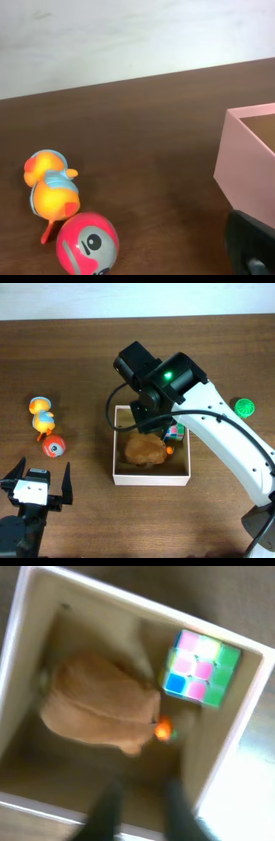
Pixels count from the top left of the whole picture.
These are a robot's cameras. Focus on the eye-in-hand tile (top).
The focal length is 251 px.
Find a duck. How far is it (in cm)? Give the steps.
Location: (49, 189)
Edge pixels: (30, 199), (77, 188)
Apparent size = √((77 − 30)² + (199 − 188)²) = 48 px
Real size ≈ 5.4 cm
Depth = focal length × real size ÷ apparent size = 251 × 5.4 ÷ 48 = 28.2 cm
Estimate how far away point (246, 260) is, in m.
0.083
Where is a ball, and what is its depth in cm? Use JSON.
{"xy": [86, 243], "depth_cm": 21.3}
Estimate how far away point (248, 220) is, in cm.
8.2
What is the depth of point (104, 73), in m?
0.619
